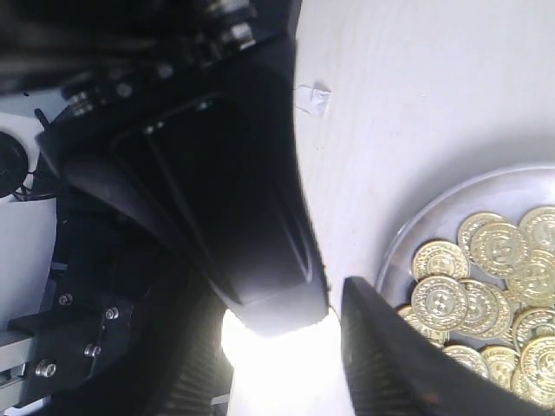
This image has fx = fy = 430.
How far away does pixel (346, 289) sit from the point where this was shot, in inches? 4.4 inches
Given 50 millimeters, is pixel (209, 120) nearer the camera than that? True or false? false
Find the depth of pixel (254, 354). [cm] 30.3 centimeters
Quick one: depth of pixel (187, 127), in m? 0.085 meters
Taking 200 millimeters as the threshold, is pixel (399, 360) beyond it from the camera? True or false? false
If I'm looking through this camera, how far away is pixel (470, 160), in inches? 10.7 inches
